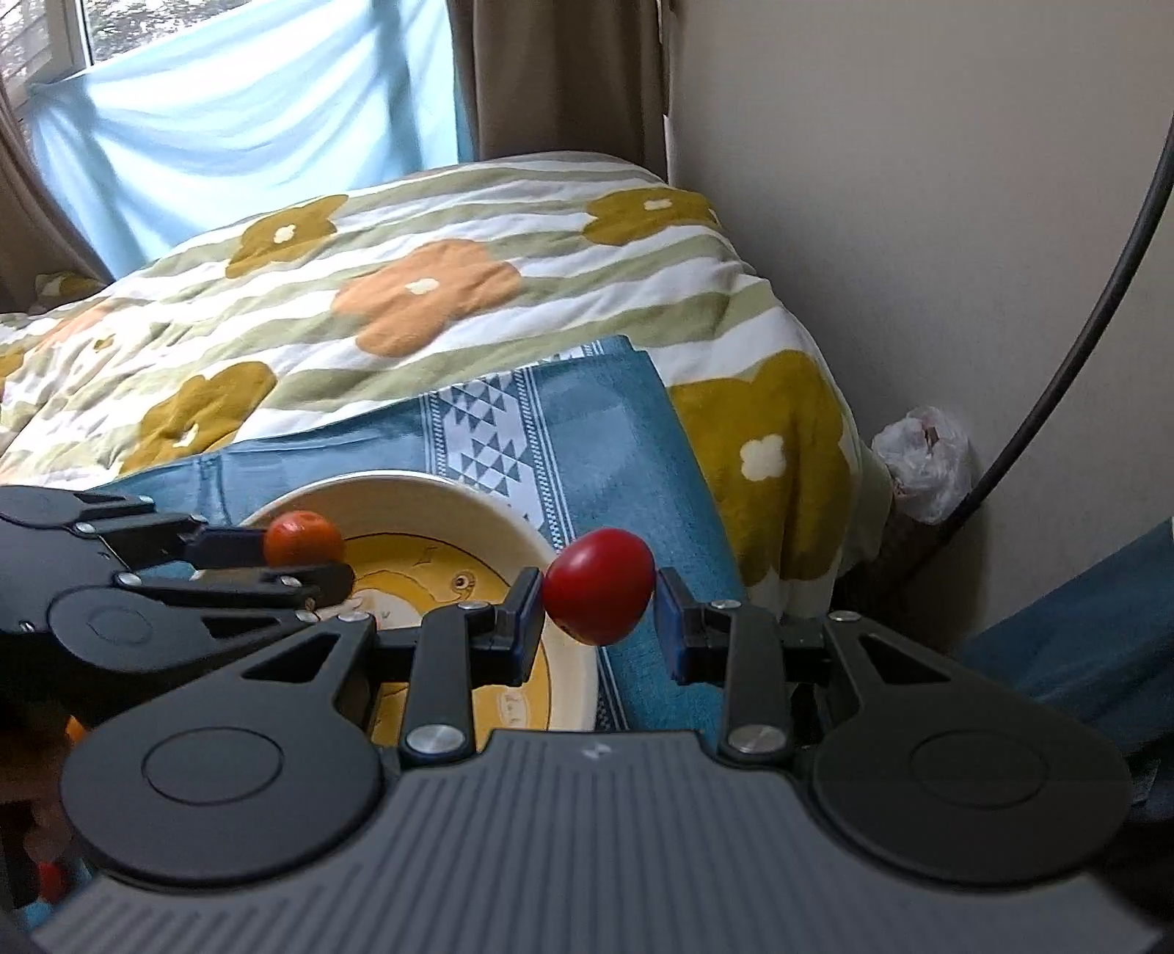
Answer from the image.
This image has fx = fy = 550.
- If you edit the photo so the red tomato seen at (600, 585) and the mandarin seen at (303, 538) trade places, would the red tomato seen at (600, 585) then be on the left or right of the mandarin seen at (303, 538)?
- Left.
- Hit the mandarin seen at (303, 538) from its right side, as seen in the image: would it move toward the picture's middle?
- No.
